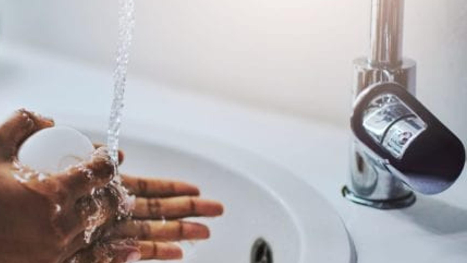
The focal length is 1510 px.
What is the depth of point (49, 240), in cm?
98.7
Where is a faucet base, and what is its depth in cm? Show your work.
Position in the image: (380, 202)
Opposite edges: (342, 195), (414, 202)
Apparent span = sqrt((414 - 342)^2 + (202 - 195)^2) = 72 px
Actual span: about 5.2 cm
Depth = focal length * actual span / apparent span = 1510 * 5.2 / 72 = 109.1 cm
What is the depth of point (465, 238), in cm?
103.9
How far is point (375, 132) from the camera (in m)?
1.018
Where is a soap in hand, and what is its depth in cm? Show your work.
Position in the image: (55, 149)
Opposite edges: (18, 155), (92, 143)
Apparent span = sqrt((92 - 18)^2 + (155 - 143)^2) = 75 px
Actual span: about 5.2 cm
Depth = focal length * actual span / apparent span = 1510 * 5.2 / 75 = 104.7 cm
